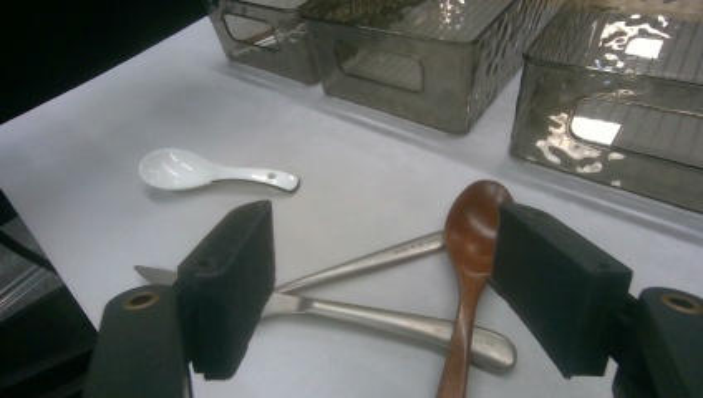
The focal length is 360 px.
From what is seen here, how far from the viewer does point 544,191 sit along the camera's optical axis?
23.6cm

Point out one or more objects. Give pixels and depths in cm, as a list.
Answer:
- white spoon [189,169]: 29.9 cm
- wooden spoon [473,224]: 20.8 cm

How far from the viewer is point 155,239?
26.7 cm

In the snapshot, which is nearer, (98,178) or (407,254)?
(407,254)

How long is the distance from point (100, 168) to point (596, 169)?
1.336 feet

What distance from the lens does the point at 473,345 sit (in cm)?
17.4

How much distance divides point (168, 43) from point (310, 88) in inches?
10.89

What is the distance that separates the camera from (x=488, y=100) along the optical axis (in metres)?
0.29

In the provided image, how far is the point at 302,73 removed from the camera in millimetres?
363

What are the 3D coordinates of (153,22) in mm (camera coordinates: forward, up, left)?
(571, 282, 316)

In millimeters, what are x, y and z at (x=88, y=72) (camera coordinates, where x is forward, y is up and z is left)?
(544, 193, 399)

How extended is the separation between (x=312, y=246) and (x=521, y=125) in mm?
160

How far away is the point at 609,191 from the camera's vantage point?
0.747ft

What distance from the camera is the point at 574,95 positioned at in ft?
0.66

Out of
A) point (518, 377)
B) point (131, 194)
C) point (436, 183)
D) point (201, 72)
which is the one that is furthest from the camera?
point (201, 72)

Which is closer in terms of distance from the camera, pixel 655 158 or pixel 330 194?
pixel 655 158

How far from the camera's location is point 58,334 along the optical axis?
0.24m

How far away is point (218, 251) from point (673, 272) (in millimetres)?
230
